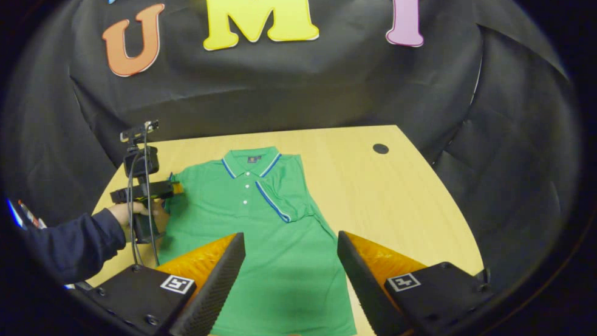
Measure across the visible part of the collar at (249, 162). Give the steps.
Physical span ~ 16.5 cm
Opposite edges: (223, 165), (277, 160)
Span in pixels = sqrt((277 - 223)**2 + (165 - 160)**2) = 54 px
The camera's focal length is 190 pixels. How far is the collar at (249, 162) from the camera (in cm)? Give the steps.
Distance = focal length * physical span / span in pixels = 190 * 16.5 / 54 = 58.1 cm
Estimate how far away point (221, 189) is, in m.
0.48
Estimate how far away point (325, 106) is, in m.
0.65
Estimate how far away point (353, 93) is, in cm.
61.6
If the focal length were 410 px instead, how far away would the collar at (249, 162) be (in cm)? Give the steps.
Distance = focal length * physical span / span in pixels = 410 * 16.5 / 54 = 125.3 cm
